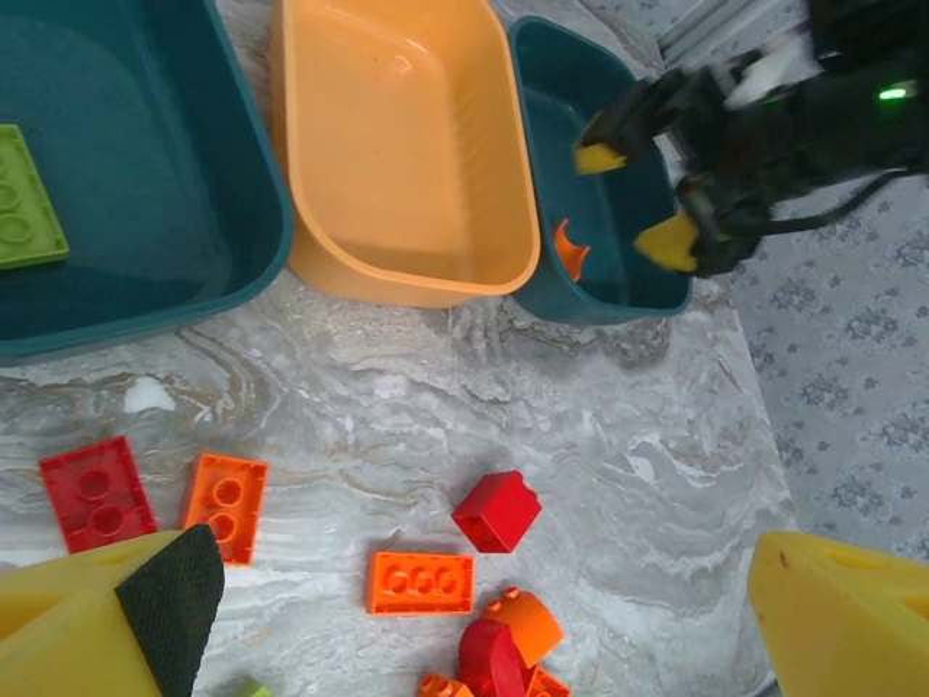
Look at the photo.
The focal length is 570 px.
Suppose the green brick at [22, 196] and the orange brick at [225, 506] switched positions. On which side of the green brick at [22, 196] would the orange brick at [225, 506] then be, right or left? Answer: left
Someone directly in front of the camera, looking back at it, wants to face the red brick at [96, 494]. Should they turn right or left? Answer: right
Looking from the camera, where would a wedge on the green brick at [22, 196] stop it from drifting sideways into the red cube at [495, 510], right or left? Answer: right
To list the red cube at [495, 510] after the orange brick at [225, 506] when naming things across the image from one edge to the other, which edge, right or left, do you begin at? Answer: left
Is it true that the part of the teal tub at [145, 145] is anywhere but the right half of the image? Answer: yes
